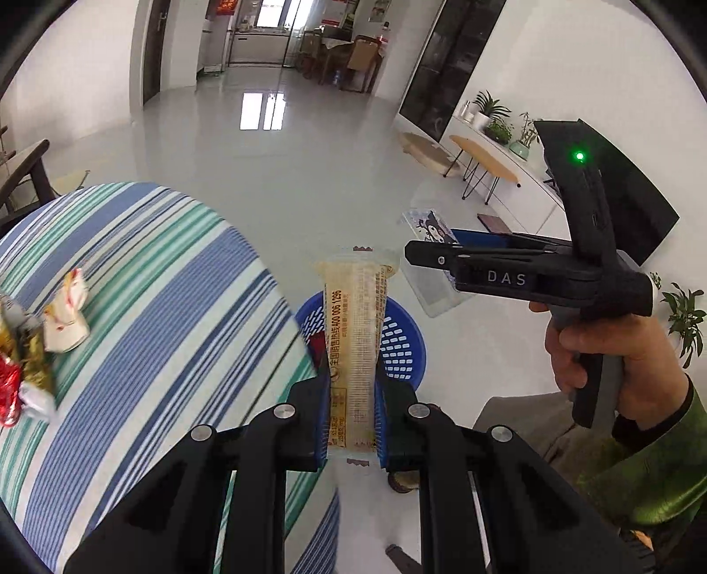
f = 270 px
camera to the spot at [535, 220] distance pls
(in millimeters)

1354 millimeters.

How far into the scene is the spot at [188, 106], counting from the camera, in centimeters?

The depth is 165.9 centimeters.

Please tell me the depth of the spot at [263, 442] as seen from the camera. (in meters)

About 0.065 meters.

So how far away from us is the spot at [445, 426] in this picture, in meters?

Around 0.072 meters.

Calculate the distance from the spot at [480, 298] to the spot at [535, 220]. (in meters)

Looks like 0.832 meters.

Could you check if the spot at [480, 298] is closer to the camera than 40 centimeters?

no

